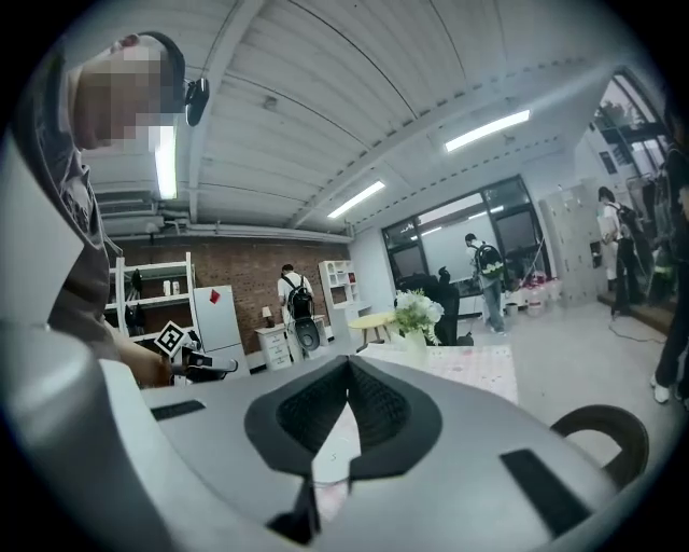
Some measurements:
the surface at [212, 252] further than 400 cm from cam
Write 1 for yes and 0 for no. 0
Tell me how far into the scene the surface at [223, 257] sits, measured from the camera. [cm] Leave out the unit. 249
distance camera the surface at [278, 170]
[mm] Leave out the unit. 1932
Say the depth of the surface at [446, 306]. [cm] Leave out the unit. 103
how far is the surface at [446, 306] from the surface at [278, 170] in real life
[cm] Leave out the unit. 253
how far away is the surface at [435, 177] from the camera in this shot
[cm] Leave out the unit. 273
